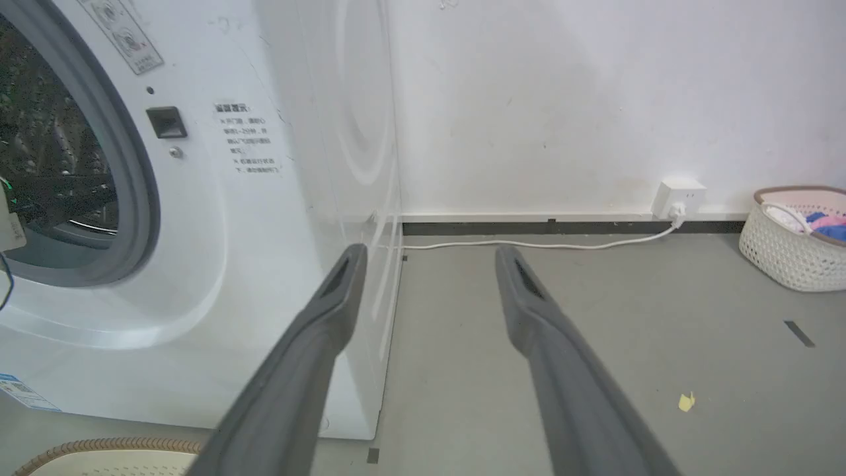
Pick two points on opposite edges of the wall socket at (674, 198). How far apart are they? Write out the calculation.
True span ~ 11.5 cm
Opposite edges: (655, 198), (704, 198)
Span in pixels = 704 - 655 = 49 px
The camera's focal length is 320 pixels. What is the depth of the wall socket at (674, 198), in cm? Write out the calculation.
Distance = focal length * true span / span in pixels = 320 * 11.5 / 49 = 75.1 cm
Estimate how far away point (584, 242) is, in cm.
84.0
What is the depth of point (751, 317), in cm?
63.3
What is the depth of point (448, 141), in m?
0.75
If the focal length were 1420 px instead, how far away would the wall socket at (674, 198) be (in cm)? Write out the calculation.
Distance = focal length * true span / span in pixels = 1420 * 11.5 / 49 = 333.3 cm
